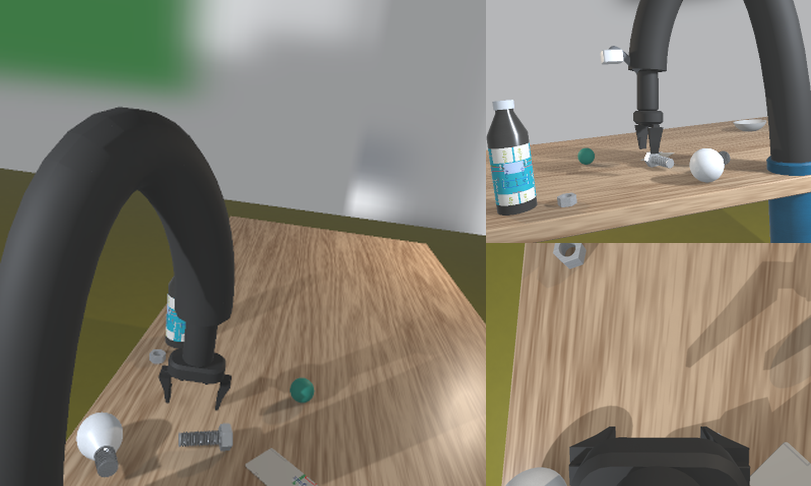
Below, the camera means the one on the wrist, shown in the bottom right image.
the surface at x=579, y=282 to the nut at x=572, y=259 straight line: 0.022 m
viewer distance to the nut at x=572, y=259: 0.211 m
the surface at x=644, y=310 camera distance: 0.219 m
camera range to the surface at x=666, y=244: 0.218 m
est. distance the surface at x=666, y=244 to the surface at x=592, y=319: 0.104 m
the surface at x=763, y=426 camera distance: 0.210 m
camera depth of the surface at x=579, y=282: 0.224 m
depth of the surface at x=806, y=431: 0.207 m
